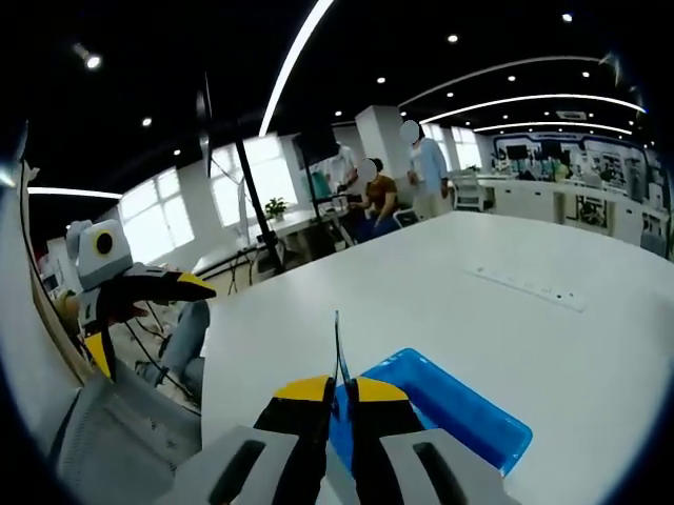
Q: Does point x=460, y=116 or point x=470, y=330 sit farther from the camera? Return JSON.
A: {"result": "point x=460, y=116"}
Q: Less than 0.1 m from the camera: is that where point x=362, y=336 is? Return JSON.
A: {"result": false}
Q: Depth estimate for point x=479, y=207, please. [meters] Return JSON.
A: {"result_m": 2.28}
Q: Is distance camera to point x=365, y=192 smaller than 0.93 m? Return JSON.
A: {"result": false}
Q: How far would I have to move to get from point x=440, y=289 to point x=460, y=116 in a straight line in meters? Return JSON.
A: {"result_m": 6.18}
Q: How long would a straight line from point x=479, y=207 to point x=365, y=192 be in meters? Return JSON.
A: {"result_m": 1.46}
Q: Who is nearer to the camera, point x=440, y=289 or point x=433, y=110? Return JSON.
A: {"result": "point x=440, y=289"}
